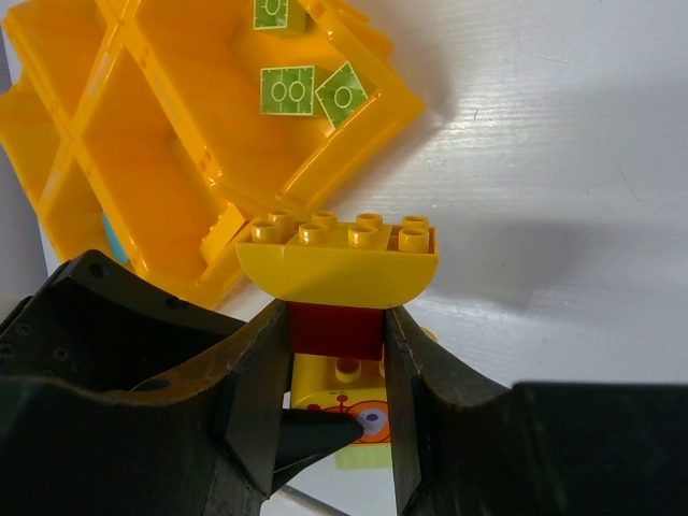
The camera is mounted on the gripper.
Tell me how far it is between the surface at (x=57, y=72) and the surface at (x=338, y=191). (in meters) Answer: Approx. 0.28 meters
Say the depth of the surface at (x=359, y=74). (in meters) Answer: Approx. 0.26 meters
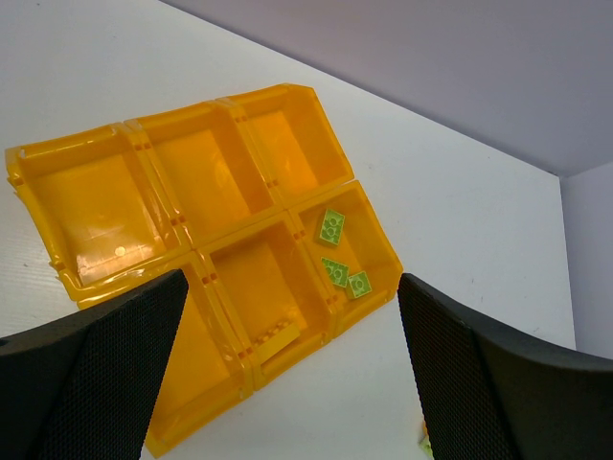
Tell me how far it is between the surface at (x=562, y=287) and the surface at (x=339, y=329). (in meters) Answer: Approx. 0.57 meters
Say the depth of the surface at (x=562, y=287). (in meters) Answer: Approx. 0.78 meters
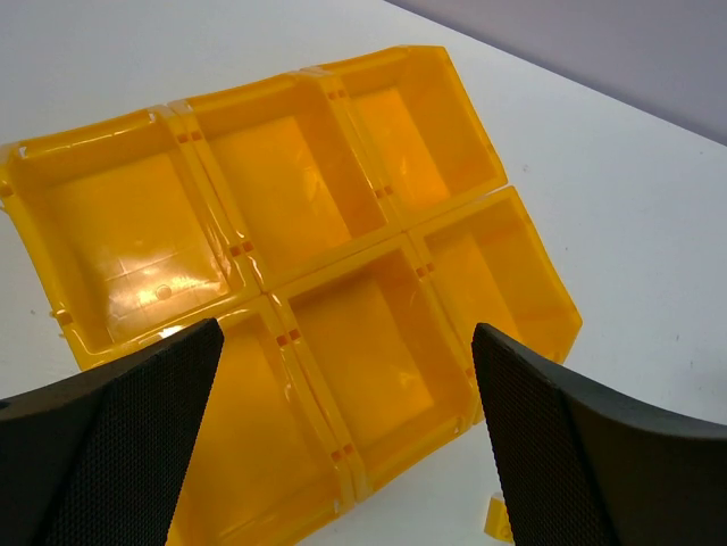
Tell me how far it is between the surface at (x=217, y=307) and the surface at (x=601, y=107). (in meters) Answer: Approx. 0.53 meters
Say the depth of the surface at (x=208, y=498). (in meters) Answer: Approx. 0.34 meters
